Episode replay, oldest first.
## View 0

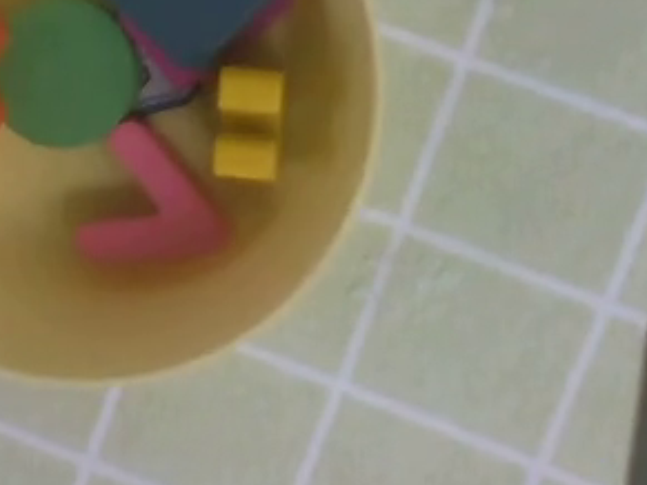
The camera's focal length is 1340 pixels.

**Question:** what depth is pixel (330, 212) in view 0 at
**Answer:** ~26.9 cm

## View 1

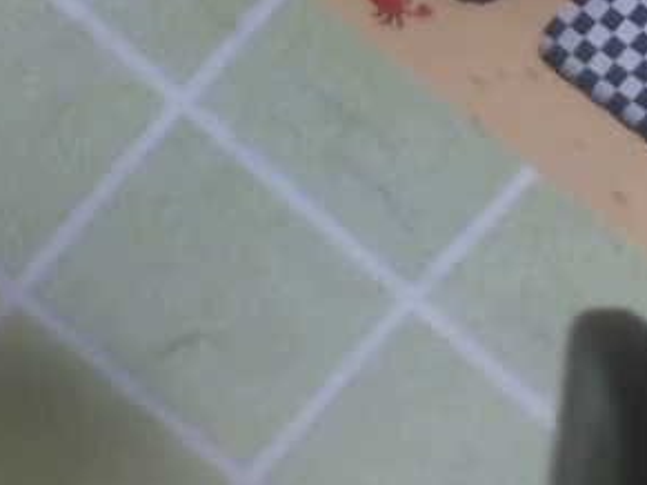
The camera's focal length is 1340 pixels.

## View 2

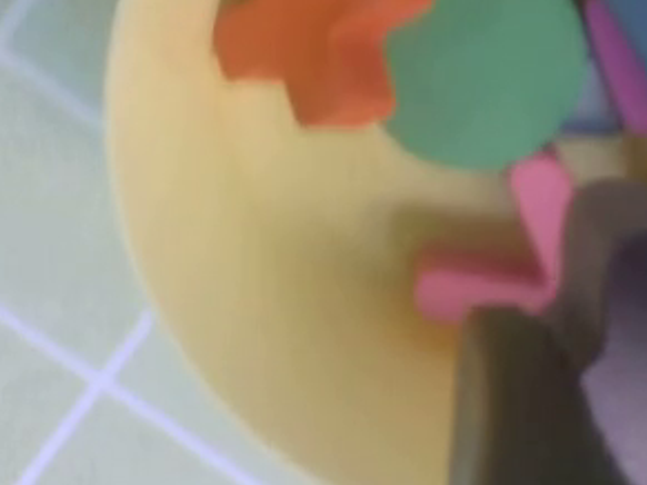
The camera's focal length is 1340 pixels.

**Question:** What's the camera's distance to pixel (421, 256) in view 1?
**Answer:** ~22.3 cm

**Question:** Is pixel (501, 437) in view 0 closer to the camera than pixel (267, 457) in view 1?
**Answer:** no

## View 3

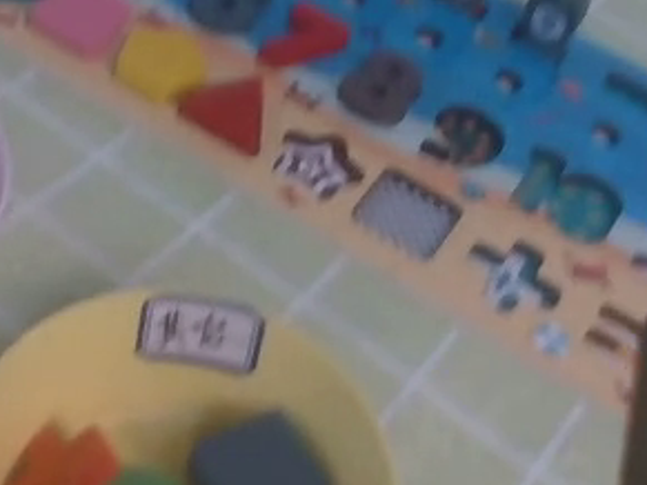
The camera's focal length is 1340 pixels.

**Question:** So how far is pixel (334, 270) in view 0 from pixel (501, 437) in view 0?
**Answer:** ~5.4 cm

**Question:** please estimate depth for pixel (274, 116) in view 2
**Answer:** ~22.7 cm

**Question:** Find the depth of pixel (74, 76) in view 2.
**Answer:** ~23.1 cm

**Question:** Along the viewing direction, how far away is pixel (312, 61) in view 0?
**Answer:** ~29.1 cm

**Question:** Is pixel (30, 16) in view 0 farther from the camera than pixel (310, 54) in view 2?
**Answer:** yes

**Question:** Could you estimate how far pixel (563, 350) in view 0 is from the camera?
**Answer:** ~31.4 cm

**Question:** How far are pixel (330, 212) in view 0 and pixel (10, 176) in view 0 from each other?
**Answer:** ~8.5 cm

